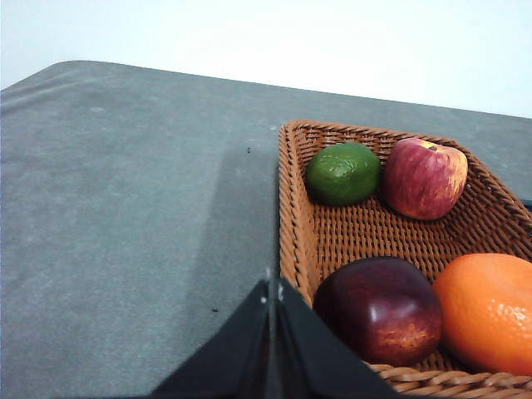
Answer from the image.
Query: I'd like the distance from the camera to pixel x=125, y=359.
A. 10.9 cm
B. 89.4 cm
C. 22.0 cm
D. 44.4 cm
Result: C. 22.0 cm
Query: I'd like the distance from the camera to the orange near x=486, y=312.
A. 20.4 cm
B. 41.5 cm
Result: A. 20.4 cm
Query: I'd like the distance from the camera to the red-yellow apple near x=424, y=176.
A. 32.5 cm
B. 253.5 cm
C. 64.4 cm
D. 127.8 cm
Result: A. 32.5 cm
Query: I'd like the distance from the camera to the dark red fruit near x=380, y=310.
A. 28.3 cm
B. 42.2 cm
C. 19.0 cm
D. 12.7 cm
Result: C. 19.0 cm
